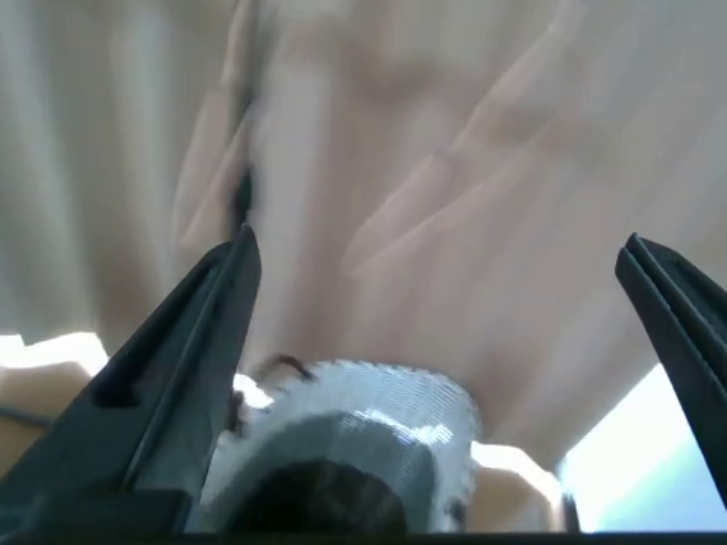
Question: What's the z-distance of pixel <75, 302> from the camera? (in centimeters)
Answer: 101.8

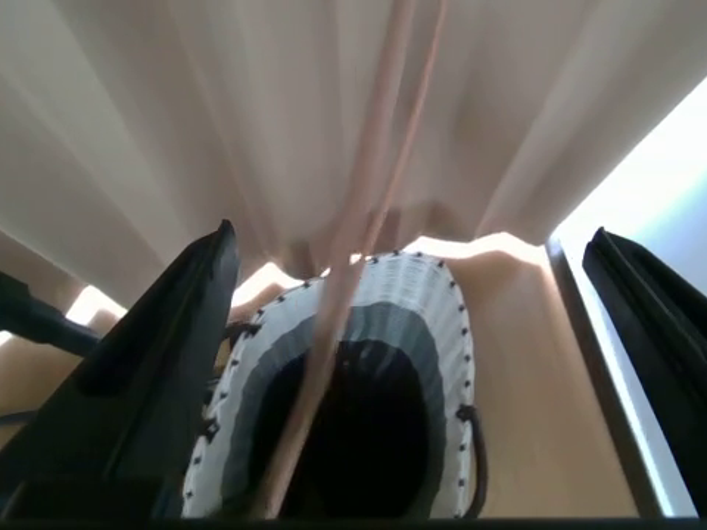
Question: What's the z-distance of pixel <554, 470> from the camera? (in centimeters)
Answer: 95.0

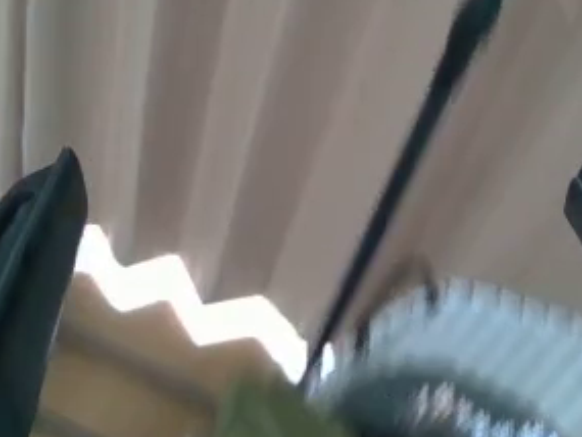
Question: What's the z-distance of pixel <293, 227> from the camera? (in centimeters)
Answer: 107.9

